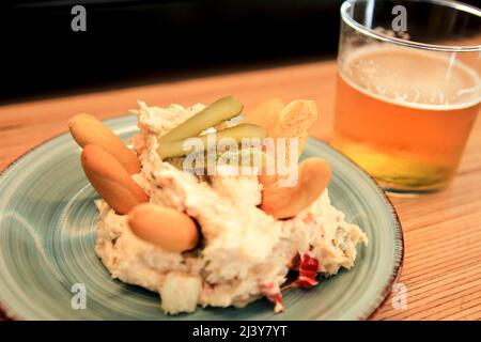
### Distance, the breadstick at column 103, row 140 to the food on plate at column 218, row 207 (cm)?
about 7.8 cm

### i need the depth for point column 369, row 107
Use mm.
about 470 mm

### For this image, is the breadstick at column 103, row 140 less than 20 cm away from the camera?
no

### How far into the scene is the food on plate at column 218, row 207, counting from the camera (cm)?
about 35.4 cm

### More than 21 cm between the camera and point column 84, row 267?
yes

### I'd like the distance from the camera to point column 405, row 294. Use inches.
about 15.9 in

